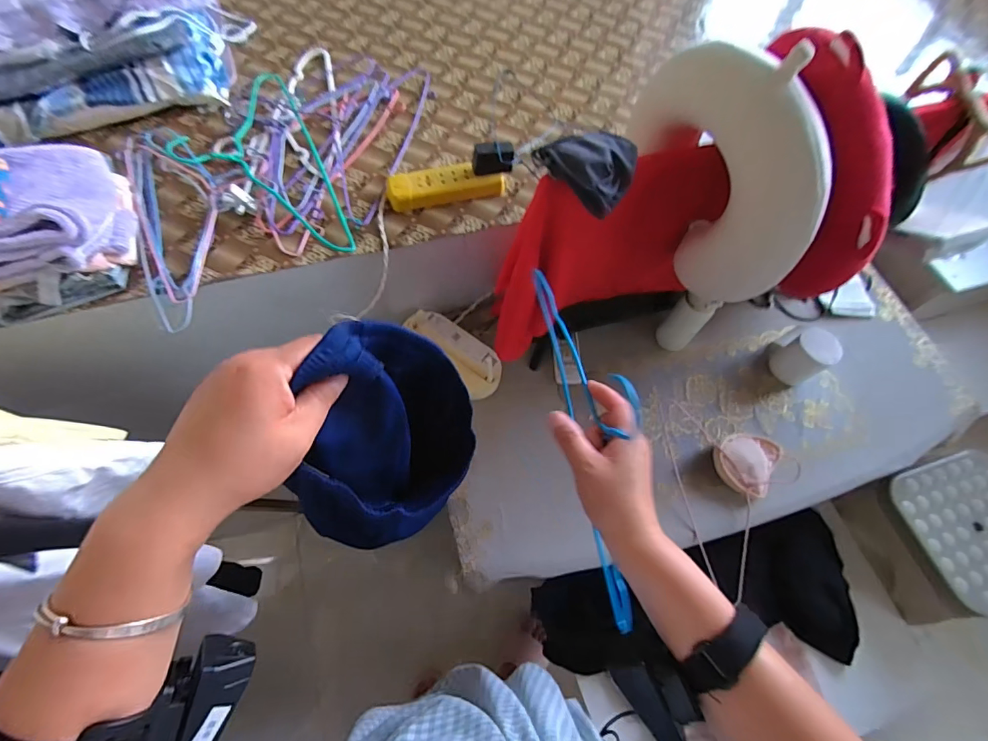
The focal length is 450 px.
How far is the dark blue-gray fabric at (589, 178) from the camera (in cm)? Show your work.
Edges: (541, 146), (611, 212)
Physical size ≈ 11.2 cm
Size in pixels = √((611 − 541)² + (212 − 146)²) = 96 px
Depth = focal length × physical size / size in pixels = 450 × 11.2 / 96 = 52.5 cm
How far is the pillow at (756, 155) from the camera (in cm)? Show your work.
Edges: (725, 42), (725, 302)
Physical size ≈ 34.0 cm
Size in pixels = 302 − 42 = 260 px
Depth = focal length × physical size / size in pixels = 450 × 34.0 / 260 = 58.8 cm
